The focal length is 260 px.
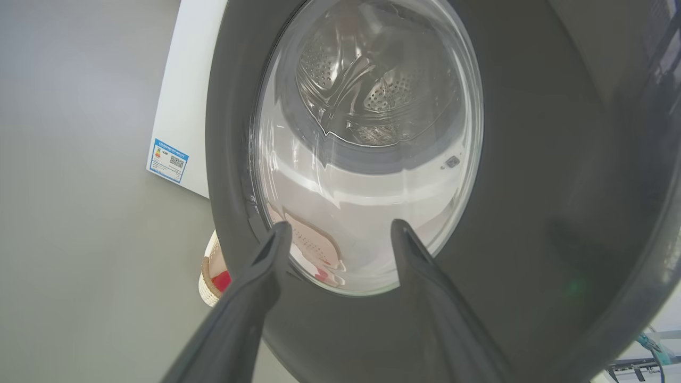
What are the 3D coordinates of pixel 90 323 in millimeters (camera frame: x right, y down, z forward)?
(-426, 236, 414)

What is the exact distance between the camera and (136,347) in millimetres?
432

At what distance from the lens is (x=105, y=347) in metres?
0.406

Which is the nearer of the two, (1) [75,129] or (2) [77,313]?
(2) [77,313]

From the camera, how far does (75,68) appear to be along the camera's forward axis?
66.9 centimetres

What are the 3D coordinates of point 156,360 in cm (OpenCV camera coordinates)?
(-32.4, 30.9, 43.5)

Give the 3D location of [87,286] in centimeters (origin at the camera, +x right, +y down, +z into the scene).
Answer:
(-45.8, 18.4, 44.3)

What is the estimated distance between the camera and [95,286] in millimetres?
450

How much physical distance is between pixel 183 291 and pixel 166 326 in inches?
2.74

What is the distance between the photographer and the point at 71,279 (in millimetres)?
434

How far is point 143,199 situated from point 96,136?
212mm

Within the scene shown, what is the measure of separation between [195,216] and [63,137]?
0.354m

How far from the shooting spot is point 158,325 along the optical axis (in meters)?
0.470

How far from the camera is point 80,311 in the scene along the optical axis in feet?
1.360

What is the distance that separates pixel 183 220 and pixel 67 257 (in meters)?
0.214

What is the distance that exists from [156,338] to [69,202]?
0.334m

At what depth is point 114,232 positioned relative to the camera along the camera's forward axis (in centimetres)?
52.2

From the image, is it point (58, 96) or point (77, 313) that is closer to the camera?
point (77, 313)

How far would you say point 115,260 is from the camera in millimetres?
494

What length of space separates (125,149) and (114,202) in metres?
0.164
